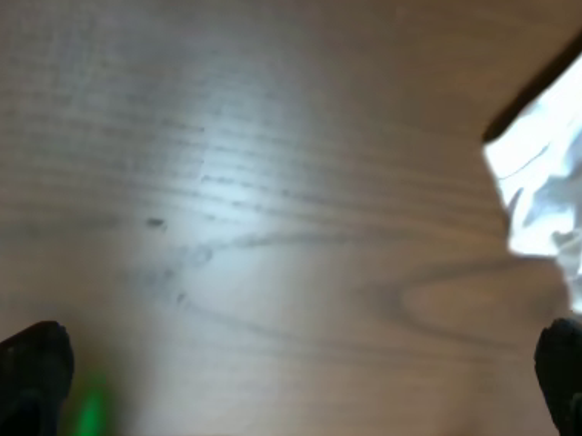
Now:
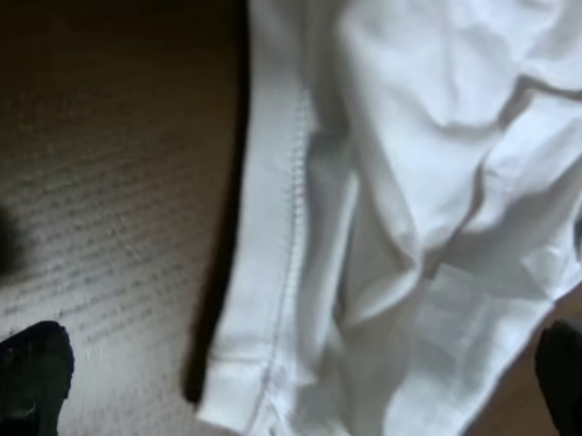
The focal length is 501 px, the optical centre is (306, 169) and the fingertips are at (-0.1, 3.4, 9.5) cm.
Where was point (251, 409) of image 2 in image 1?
[518, 166]
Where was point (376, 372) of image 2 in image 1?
out of view
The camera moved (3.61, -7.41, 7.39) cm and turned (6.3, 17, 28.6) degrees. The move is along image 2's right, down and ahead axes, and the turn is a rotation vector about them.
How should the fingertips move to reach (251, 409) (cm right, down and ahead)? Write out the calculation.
In image 1: (518, 166)
Lens distortion: small
Corrected for the turn = (518, 166) rotated by (-6.3, -17, -28.6) degrees = (351, 159)
Disparity in y = 159 − 409 = -250 px
Pixels from centre = 159 − 169 = -10 px
Depth = (focal length × move down − pixels from centre × move ahead) ÷ disparity = (501 × (-7.41) − (-10) × 7.39) ÷ (-250) = (-3712.41 − (-73.9)) ÷ (-250) = -3638.51 ÷ (-250) = 14.6 cm
Right of the camera = (x − centre x) × depth ÷ focal length = (251 − 306) × 14.6 ÷ 501 = -1.6 cm
Down from the camera = (y − centre y) × depth ÷ focal length = (409 − 169) × 14.6 ÷ 501 = 7.0 cm
Offset = (right, down, depth) − fingertips = (-1.6, 7.0, 14.6) − (-0.1, 3.4, 9.5) = (-1.5, 3.6, 5.1) cm
Between the fingers? no
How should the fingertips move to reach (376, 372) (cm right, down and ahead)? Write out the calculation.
In image 1: out of view, so can't triangulate
Depth ≈ 14.4 cm
Right of the camera = (x − centre x) × depth ÷ focal length = (376 − 306) × 14.4 ÷ 501 = 2.0 cm
Down from the camera = (y − centre y) × depth ÷ focal length = (372 − 169) × 14.4 ÷ 501 = 5.8 cm
Offset = (right, down, depth) − fingertips = (2.0, 5.8, 14.4) − (-0.1, 3.4, 9.5) = (2.1, 2.4, 4.9) cm
Between the fingers? no
